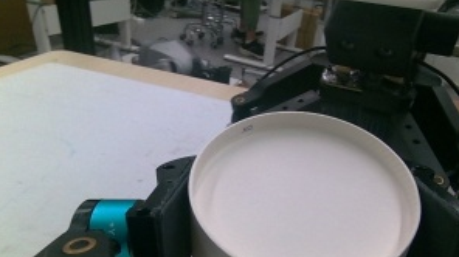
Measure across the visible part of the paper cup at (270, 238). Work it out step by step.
Actual size ≈ 5.1 cm
Edge pixels: (193, 238), (411, 238)
Size in pixels = 411 - 193 = 218 px
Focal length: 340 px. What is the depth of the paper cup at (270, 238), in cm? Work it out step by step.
Distance = focal length · actual size / size in pixels = 340 · 5.1 / 218 = 8.0 cm
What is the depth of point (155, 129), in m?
0.403
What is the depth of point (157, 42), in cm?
199.9
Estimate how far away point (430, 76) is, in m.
0.179
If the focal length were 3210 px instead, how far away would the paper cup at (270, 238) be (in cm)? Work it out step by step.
Distance = focal length · actual size / size in pixels = 3210 · 5.1 / 218 = 75.1 cm
